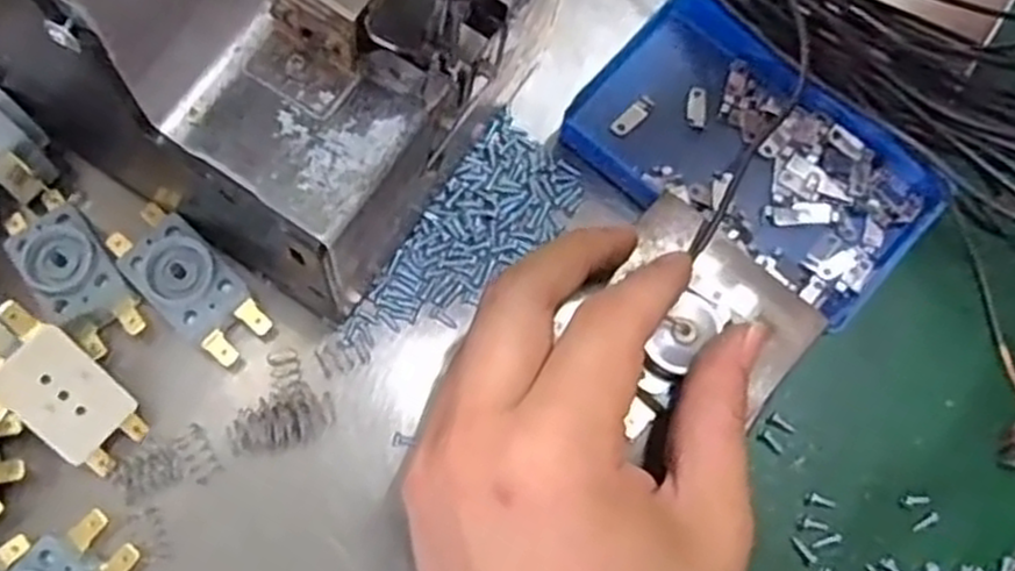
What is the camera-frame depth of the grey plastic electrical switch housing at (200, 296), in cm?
27.6
